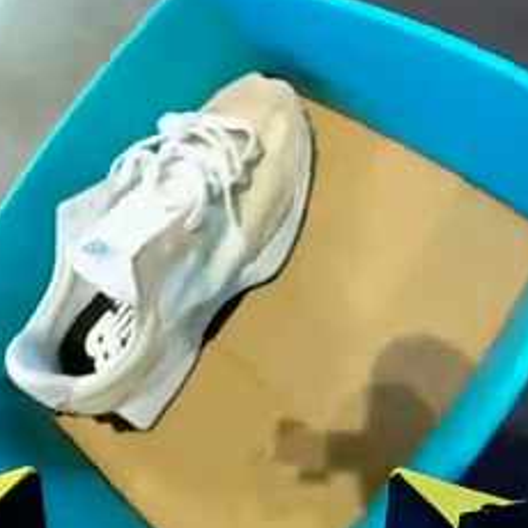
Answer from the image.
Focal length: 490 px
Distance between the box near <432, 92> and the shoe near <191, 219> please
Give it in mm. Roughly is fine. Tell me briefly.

Just about 169 mm.

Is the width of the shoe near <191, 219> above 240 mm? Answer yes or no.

no

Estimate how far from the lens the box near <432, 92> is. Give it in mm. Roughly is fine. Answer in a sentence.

I'd estimate 260 mm.

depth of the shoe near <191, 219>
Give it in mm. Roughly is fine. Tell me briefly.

282 mm from the camera.

